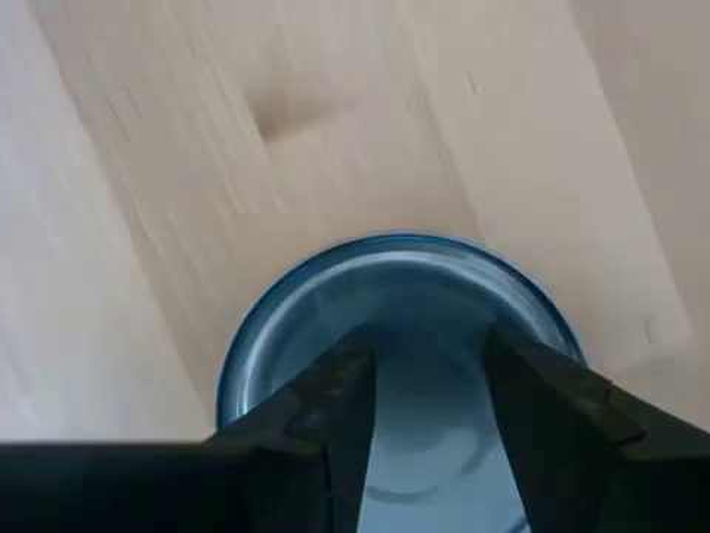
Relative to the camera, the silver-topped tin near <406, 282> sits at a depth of 109 millimetres.
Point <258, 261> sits 126 millimetres from the camera.
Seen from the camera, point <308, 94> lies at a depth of 120 millimetres.
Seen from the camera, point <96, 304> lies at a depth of 130 millimetres.
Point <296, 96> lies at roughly 120 millimetres from the camera.
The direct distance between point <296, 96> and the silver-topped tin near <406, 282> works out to 53 millimetres.
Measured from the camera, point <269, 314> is 111 millimetres away.
